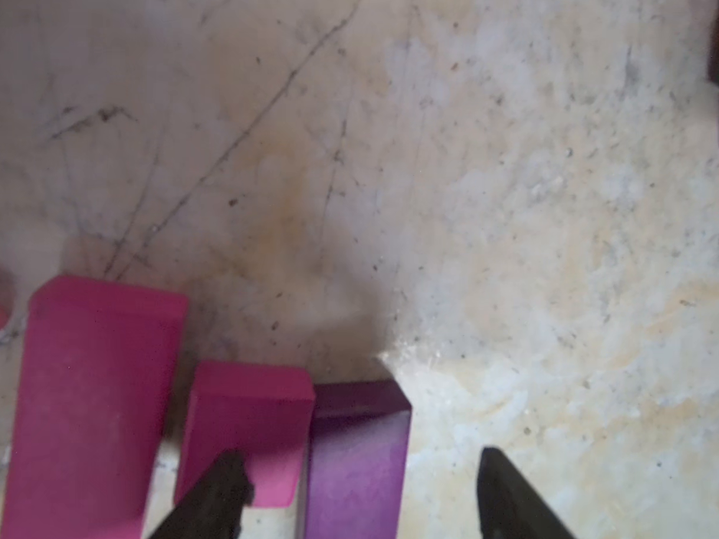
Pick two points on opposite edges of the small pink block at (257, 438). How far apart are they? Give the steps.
True size ≈ 3.0 cm
Edge pixels: (185, 427), (305, 446)
Size in pixels = √((305 - 185)² + (446 - 427)²) = 121 px
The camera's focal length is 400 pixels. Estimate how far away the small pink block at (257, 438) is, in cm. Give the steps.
Distance from the camera = focal length · true size / size in pixels = 400 · 3.0 / 121 = 9.9 cm
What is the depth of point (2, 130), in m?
0.082
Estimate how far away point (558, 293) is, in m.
0.135
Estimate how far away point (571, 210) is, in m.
0.129
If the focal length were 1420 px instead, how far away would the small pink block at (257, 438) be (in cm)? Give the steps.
Distance from the camera = focal length · true size / size in pixels = 1420 · 3.0 / 121 = 35.2 cm
